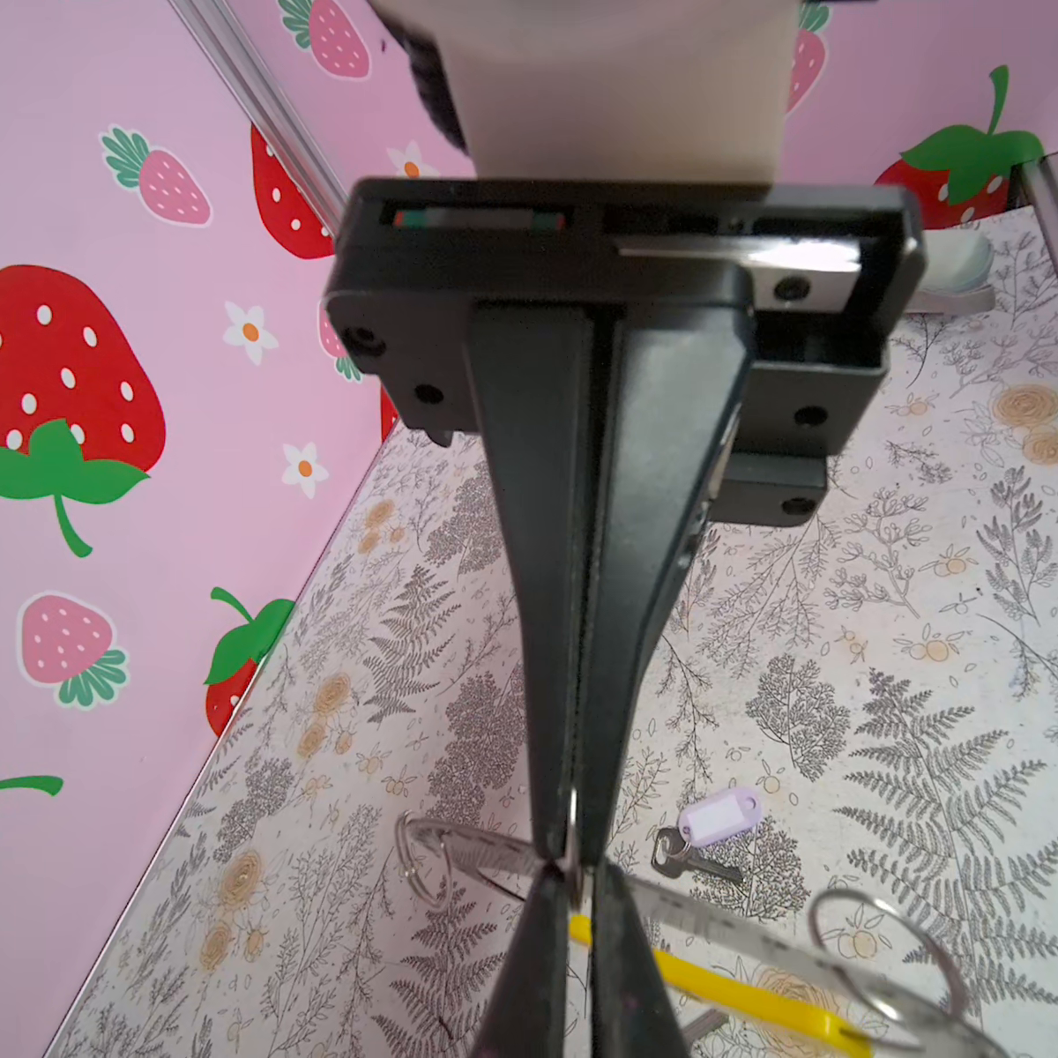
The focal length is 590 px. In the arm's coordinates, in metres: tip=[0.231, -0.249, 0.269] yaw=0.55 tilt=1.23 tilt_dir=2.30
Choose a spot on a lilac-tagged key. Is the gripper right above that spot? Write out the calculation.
Lilac-tagged key: pixel (728, 813)
Where the gripper would land: (833, 1034)
Offset right in the image ≈ -0.031 m
Offset up in the image ≈ 0.097 m
Image right, in the arm's axes = (cos(yaw), sin(yaw)) = (cos(0.55), sin(0.55)) = (0.853, 0.523)
Image up, in the arm's axes = (-sin(yaw), cos(yaw)) = (-0.523, 0.853)
Move = offset right * image right + offset up * image up = -0.031 * (0.853, 0.523) + 0.097 * (-0.523, 0.853) = (-0.077, 0.067) m
New position = tip + move = (0.231, -0.249) + (-0.077, 0.067) = (0.154, -0.182) m
Length of the move = sqrt((-0.077)^2 + 0.067^2) = 0.102 m
Lined up (within 0.02 m)? 0.102 >= 0.02, so no
